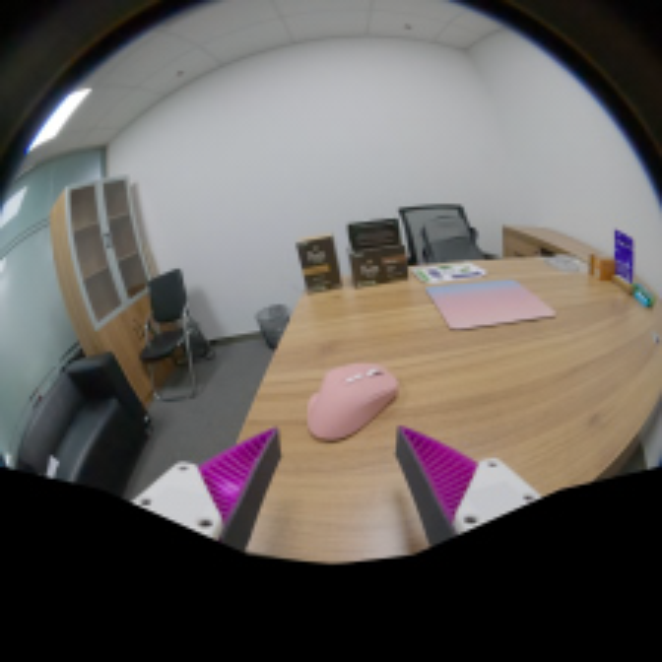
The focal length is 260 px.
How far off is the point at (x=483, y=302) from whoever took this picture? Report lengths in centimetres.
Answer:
approx. 47.7 cm
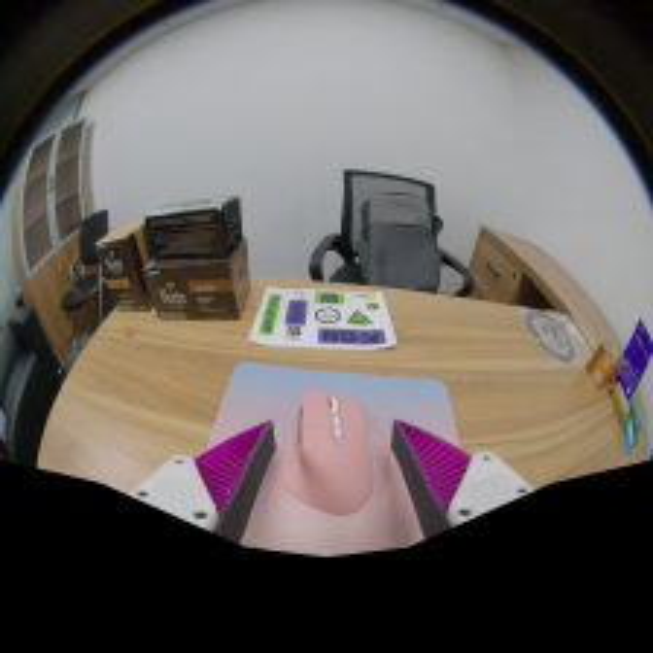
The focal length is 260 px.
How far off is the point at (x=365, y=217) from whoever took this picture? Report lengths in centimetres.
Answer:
approx. 93.7 cm
